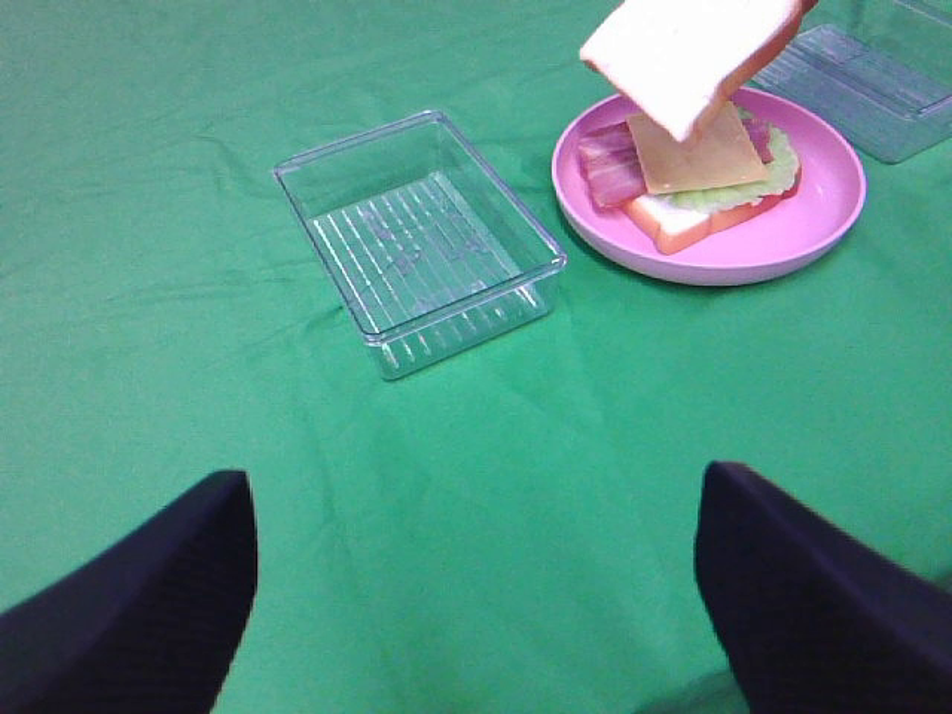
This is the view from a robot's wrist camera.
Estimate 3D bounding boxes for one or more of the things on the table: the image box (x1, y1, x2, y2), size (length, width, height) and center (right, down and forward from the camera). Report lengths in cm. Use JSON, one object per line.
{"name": "clear plastic container", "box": [274, 110, 567, 379], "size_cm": [19.1, 13.2, 5.0], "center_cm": [-4.1, -8.4, 49.4]}

